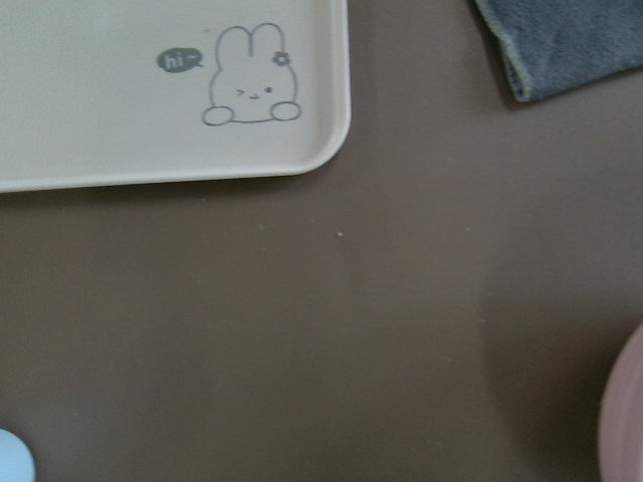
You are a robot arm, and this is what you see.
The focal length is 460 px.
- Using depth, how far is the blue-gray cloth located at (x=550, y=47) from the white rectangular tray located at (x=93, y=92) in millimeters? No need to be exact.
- 275 mm.
